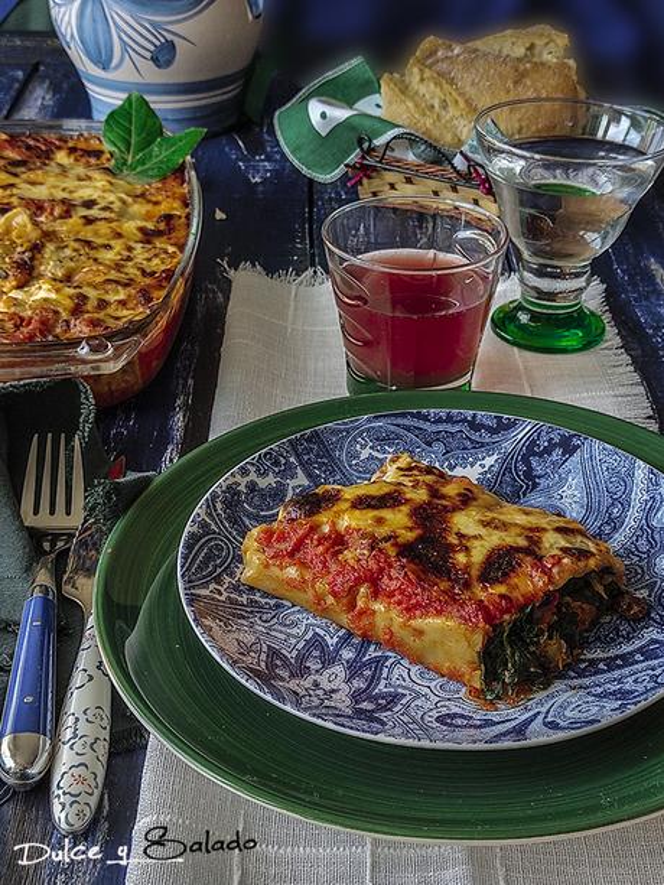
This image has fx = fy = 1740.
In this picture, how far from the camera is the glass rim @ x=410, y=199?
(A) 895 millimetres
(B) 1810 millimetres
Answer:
A
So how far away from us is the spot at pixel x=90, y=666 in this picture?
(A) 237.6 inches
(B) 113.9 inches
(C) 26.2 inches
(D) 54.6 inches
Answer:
C
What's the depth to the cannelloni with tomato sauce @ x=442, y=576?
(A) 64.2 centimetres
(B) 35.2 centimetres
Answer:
A
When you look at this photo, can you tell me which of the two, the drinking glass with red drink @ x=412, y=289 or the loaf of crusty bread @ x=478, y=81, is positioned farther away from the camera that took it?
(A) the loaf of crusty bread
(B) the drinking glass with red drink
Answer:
A
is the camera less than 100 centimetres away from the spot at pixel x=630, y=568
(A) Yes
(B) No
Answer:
A
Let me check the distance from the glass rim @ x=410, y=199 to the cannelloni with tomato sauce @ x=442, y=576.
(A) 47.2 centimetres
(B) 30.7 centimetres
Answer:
B
